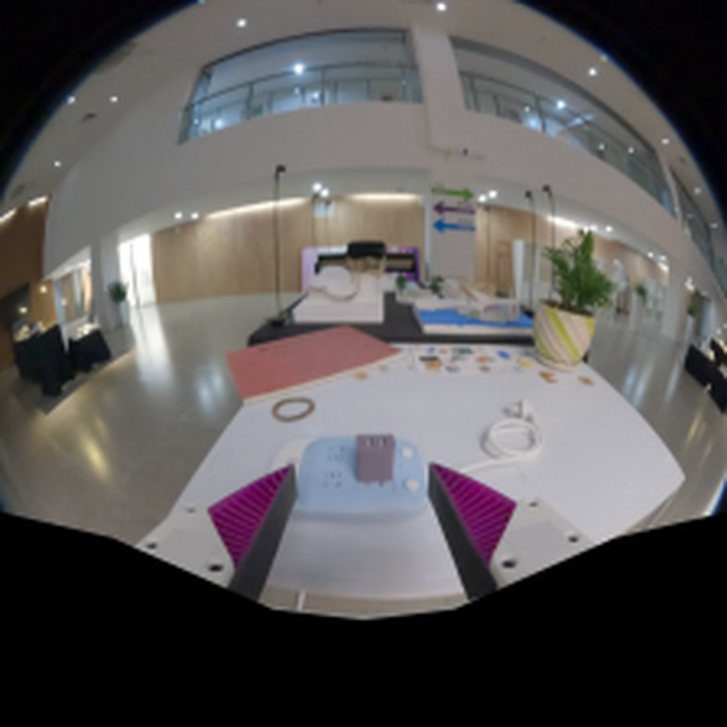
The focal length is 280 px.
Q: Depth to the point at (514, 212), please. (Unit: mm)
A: 4765 mm
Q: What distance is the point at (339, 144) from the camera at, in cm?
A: 280.2 cm
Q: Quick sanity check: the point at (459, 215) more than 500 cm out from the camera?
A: no
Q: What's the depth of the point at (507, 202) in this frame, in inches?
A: 164.9 in
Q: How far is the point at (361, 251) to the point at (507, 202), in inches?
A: 122.7 in
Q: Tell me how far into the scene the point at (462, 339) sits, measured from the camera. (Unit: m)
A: 0.869 m
